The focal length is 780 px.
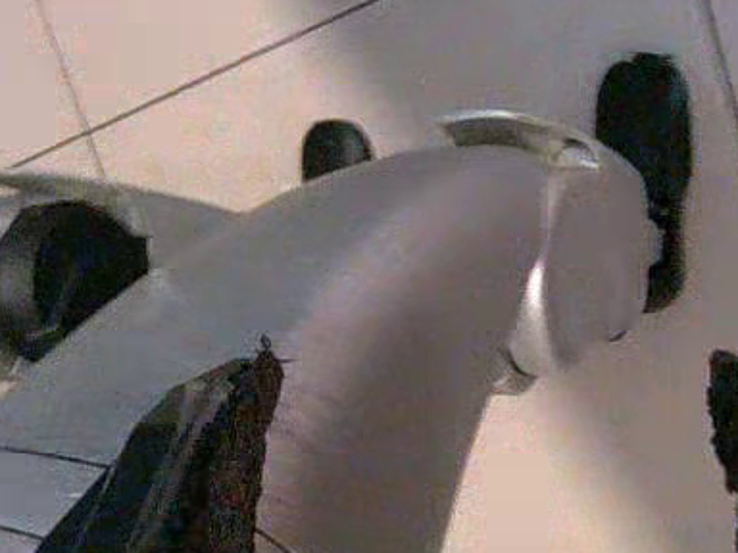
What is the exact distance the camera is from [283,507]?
0.12m

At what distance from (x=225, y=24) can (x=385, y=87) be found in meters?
0.16

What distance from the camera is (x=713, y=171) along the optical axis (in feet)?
1.80

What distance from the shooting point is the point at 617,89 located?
54.5 centimetres

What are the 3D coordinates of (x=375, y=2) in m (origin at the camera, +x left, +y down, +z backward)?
(-0.006, -0.220, -0.627)

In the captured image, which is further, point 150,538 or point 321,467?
point 321,467

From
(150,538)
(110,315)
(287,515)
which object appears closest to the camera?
(150,538)

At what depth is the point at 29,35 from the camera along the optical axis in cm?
76.1

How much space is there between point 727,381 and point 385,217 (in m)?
0.09

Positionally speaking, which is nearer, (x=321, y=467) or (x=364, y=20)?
(x=321, y=467)

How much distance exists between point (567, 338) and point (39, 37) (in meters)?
0.66

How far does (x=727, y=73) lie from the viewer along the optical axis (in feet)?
1.76

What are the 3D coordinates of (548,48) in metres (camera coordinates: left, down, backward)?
(-0.136, -0.172, -0.578)

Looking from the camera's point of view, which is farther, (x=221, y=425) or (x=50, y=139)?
(x=50, y=139)

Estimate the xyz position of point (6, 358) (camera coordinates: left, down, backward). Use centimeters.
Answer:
(15.1, 3.4, -33.5)

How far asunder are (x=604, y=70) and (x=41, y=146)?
0.53 metres

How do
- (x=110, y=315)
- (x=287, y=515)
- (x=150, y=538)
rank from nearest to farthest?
(x=150, y=538), (x=287, y=515), (x=110, y=315)

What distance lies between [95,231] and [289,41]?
363 millimetres

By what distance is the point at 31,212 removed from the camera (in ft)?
1.10

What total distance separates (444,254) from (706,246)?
0.44 metres

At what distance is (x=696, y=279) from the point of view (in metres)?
0.56

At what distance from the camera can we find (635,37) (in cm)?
55.5

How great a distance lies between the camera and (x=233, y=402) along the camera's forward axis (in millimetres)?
100
